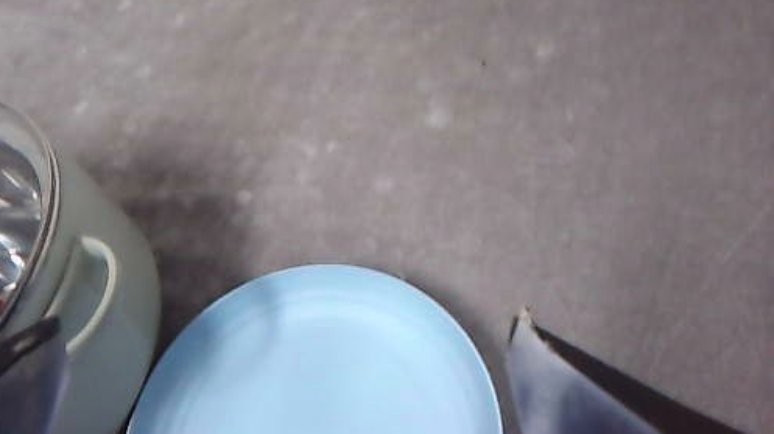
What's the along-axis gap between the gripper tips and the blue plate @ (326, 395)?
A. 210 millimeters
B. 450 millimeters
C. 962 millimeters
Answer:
A
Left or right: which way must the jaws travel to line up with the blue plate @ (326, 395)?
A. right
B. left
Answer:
A
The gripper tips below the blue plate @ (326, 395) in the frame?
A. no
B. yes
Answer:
A
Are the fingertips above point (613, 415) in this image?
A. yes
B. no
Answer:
A
